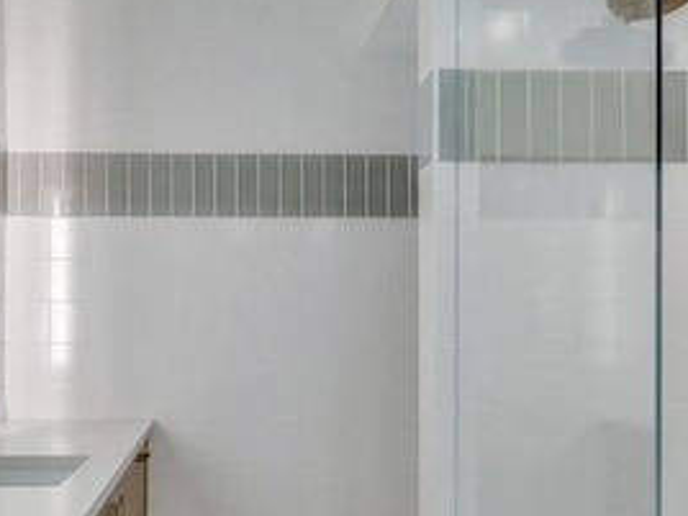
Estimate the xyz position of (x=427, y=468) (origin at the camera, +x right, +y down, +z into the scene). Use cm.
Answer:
(21, 56, 201)

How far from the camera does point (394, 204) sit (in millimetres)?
2890

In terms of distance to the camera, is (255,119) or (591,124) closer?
(591,124)

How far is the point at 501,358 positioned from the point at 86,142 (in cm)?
176

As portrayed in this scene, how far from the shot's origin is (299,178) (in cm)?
284

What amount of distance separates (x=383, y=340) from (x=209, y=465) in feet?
2.59

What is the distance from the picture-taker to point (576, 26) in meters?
1.47

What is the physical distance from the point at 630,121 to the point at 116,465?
1228mm

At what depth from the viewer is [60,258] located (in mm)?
2656

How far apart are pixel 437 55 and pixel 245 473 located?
1.54 m

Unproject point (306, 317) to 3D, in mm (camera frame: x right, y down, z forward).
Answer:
(-152, 222, 2790)

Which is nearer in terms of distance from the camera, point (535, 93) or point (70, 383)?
point (535, 93)

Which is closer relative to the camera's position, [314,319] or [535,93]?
[535,93]

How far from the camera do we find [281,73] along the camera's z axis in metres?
2.88

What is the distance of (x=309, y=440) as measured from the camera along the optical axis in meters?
2.74

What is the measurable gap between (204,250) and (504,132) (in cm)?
135

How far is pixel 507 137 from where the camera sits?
5.65 feet

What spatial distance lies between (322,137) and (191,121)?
0.48 m

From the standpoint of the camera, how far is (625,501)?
1247 mm

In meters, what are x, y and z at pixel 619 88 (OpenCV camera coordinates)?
(0.42, -0.26, 1.34)

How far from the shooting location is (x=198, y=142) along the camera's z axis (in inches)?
110
